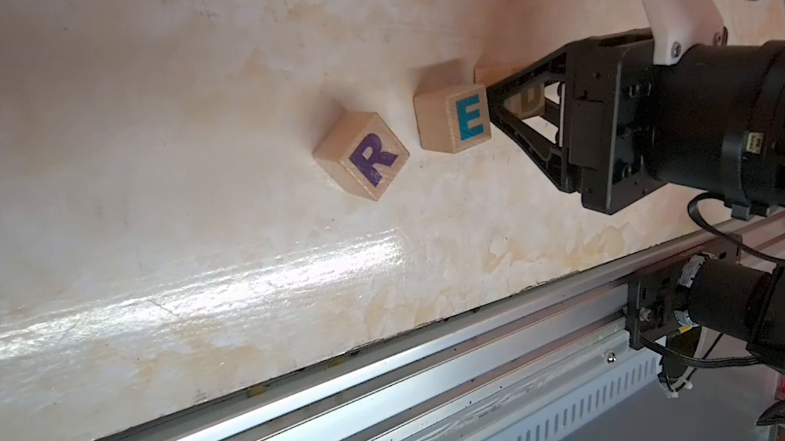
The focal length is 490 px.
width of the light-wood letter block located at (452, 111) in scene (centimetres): 4
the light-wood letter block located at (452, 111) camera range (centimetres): 25
